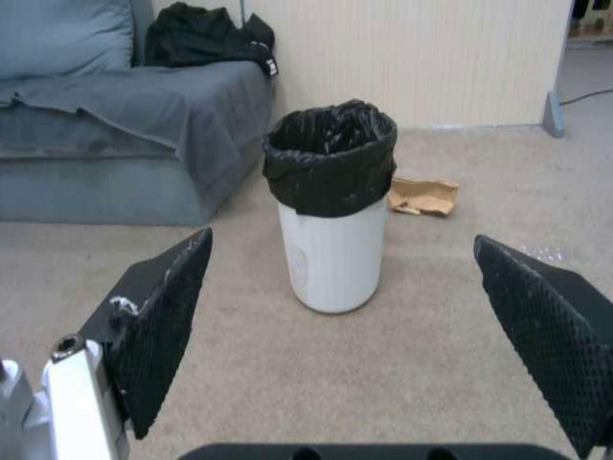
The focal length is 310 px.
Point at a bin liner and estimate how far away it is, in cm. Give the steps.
Location: (329, 163)
Edges: (265, 158), (393, 158)
Apparent size = 393 - 265 = 128 px
Actual size ~ 21.8 cm
Distance from the camera = focal length * actual size / apparent size = 310 * 21.8 / 128 = 52.8 cm
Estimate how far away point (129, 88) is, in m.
0.841
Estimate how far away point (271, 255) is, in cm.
79.2
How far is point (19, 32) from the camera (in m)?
1.214
